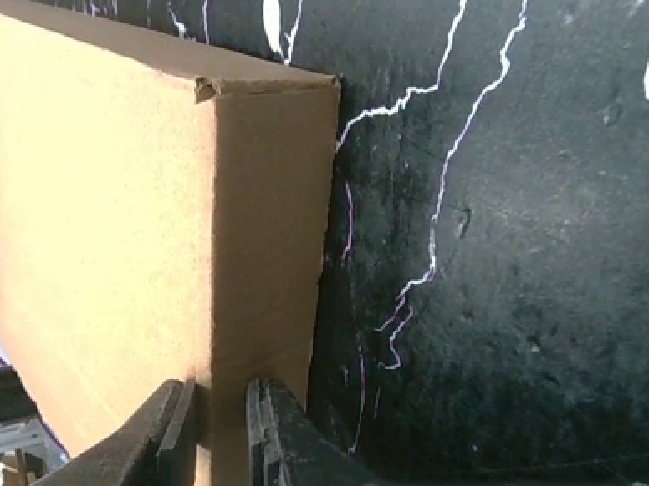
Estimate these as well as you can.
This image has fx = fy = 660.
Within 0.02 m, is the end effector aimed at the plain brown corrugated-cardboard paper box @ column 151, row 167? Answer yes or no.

no

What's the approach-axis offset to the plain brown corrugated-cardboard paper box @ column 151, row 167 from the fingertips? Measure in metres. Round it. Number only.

0.03

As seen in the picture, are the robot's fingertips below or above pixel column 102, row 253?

below

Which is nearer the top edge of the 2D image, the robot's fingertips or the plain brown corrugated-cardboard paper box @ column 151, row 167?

the plain brown corrugated-cardboard paper box @ column 151, row 167

